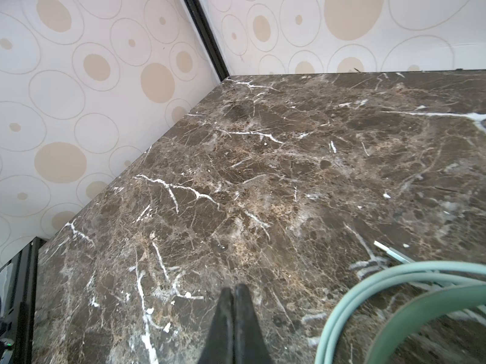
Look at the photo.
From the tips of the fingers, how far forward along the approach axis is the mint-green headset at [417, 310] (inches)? 0.8 in
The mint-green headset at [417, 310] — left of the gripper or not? no
